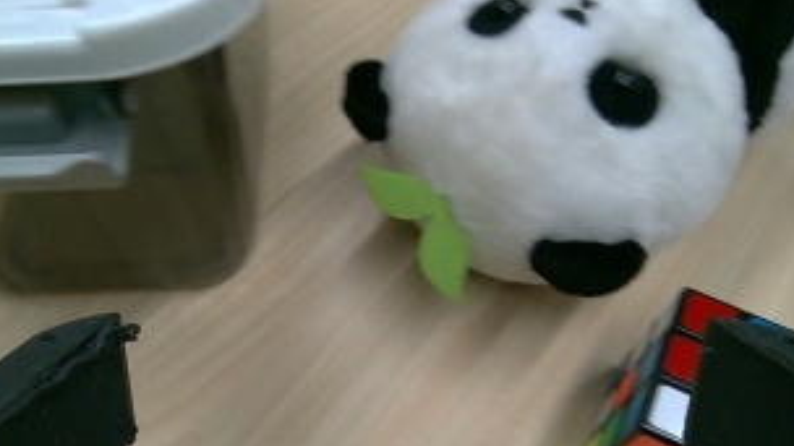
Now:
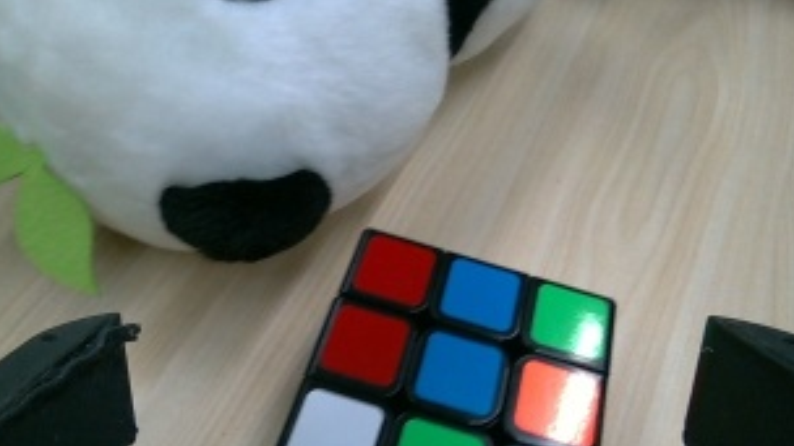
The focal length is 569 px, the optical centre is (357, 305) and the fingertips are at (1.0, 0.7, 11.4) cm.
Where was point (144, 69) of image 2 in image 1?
[557, 165]
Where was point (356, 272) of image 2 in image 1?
[682, 315]
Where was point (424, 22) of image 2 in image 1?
[733, 150]
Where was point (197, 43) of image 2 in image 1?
[594, 153]
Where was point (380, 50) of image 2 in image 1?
[703, 167]
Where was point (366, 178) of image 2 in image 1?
[663, 251]
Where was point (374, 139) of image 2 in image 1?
[679, 225]
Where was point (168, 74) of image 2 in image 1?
[571, 170]
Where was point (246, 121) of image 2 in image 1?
[608, 204]
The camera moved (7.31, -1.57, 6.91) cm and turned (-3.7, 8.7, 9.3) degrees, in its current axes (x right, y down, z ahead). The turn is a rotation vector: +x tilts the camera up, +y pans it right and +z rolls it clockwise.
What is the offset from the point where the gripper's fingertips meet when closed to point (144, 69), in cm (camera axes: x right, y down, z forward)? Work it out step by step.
Match in image 1: (557, 165)
Lens distortion: small
With the camera's turn undone = (557, 165) rotated by (3.7, -8.7, -9.3) degrees = (440, 108)
Shift in x = 440 - 144 = 296 px
Pixels from centre = 440 - 357 = 83 px
Depth = (focal length * move right - pixels from centre * move ahead) / shift = (569 * 7.31 - 83 * 6.91) / 296 = (4159.39 - 573.53) / 296 = 3585.86 / 296 = 12.1 cm
Right of the camera = (x - centre x) * depth / focal length = (144 - 357) * 12.1 / 569 = -4.5 cm
Down from the camera = (y - centre y) * depth / focal length = (69 - 305) * 12.1 / 569 = -5.0 cm
Offset = (right, down, depth) - fingertips = (-4.5, -5.0, 12.1) - (1.0, 0.7, 11.4) = (-5.5, -5.7, 0.7) cm
Is that point where the fingertips would close? no
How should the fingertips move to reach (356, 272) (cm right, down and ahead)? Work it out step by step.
Match in image 1: (682, 315)
Lens distortion: small
With the camera's turn undone = (682, 315) rotated by (3.7, -8.7, -9.3) degrees = (572, 236)
Shift in x = 572 - 356 = 216 px
Pixels from centre = 572 - 357 = 215 px
Depth = (focal length * move right - pixels from centre * move ahead) / shift = (569 * 7.31 - 215 * 6.91) / 216 = (4159.39 - 1485.65) / 216 = 2673.74 / 216 = 12.4 cm
Right of the camera = (x - centre x) * depth / focal length = (356 - 357) * 12.4 / 569 = 0.0 cm
Down from the camera = (y - centre y) * depth / focal length = (272 - 305) * 12.4 / 569 = -0.7 cm
Offset = (right, down, depth) - fingertips = (0.0, -0.7, 12.4) - (1.0, 0.7, 11.4) = (-1.0, -1.4, 1.0) cm
Is that point where the fingertips would close? maybe
